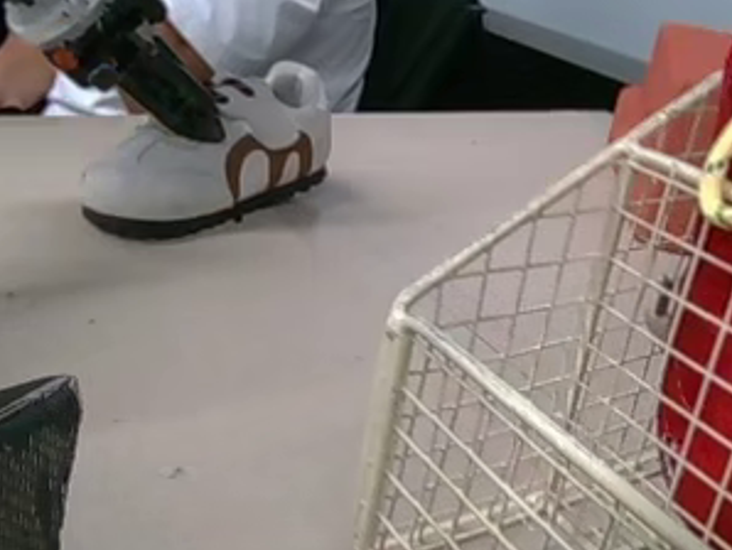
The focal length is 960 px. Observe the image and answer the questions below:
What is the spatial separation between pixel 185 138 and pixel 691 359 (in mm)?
336

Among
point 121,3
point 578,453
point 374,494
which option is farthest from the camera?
point 121,3

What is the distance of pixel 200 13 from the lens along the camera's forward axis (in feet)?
2.91

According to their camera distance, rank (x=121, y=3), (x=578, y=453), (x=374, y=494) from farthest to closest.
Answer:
(x=121, y=3)
(x=374, y=494)
(x=578, y=453)

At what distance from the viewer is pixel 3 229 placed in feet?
1.53

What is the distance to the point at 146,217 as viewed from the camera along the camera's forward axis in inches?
19.07

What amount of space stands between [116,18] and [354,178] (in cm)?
19.5

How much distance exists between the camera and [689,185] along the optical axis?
0.22 metres

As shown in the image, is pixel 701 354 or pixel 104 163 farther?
pixel 104 163

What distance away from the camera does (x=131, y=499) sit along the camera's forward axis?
30.8 cm

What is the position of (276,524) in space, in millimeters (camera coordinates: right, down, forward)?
(-29, 80, 306)

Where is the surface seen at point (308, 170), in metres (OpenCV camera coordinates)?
(-0.034, -0.059, 0.556)

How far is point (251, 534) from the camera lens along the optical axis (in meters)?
0.30

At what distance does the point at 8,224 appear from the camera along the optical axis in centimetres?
47.4

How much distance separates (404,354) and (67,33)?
1.014 feet

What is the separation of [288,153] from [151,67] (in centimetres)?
9.4

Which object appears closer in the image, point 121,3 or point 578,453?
point 578,453

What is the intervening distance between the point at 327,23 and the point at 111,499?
710mm

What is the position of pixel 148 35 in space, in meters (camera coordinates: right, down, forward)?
(-0.107, -0.116, 0.472)

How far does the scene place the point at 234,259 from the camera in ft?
1.55

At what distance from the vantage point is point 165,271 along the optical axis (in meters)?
0.45

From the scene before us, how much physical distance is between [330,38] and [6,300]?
0.60 metres
